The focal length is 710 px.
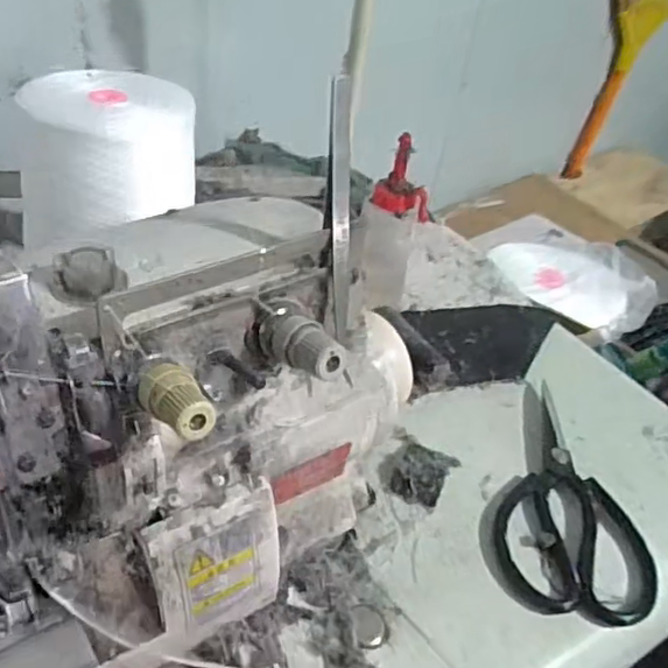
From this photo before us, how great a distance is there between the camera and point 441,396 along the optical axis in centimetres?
57.0

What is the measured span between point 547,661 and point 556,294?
0.44 meters

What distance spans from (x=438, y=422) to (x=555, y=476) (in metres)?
0.09

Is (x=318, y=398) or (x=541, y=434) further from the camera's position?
(x=541, y=434)

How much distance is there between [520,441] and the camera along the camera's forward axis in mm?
548

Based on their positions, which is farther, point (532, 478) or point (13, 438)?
point (532, 478)

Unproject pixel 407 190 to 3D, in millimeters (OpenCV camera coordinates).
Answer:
(53, -110, 561)

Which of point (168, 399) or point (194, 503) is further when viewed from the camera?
point (194, 503)

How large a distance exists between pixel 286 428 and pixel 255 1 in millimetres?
573

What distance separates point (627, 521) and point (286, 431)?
0.27 metres

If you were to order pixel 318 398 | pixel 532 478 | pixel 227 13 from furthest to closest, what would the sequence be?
pixel 227 13, pixel 532 478, pixel 318 398

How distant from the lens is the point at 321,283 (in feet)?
1.11

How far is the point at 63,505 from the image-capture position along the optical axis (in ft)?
1.02

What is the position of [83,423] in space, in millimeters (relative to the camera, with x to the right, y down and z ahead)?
(-103, 37, 278)

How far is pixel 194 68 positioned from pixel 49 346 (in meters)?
0.59

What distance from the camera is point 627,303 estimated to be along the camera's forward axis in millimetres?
798

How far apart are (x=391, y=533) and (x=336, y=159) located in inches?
10.39

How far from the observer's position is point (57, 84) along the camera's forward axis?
51.3cm

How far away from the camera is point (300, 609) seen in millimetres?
424

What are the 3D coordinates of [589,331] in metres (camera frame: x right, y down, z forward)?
(0.237, -0.002, 0.718)

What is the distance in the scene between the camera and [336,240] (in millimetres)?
326

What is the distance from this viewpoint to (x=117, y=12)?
684 mm

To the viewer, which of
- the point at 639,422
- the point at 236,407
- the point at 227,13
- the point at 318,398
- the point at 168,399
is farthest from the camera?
the point at 227,13
